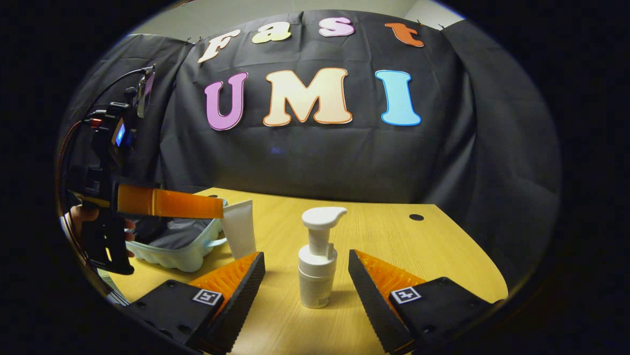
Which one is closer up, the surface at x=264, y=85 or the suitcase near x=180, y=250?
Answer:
The suitcase near x=180, y=250.
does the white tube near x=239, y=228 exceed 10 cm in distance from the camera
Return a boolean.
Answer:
True
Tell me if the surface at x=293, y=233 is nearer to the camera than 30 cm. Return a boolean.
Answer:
False
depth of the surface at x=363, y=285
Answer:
10.3 cm.
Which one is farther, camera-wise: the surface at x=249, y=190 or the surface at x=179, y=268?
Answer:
The surface at x=249, y=190.
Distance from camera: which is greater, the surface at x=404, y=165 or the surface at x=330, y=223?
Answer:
The surface at x=404, y=165.
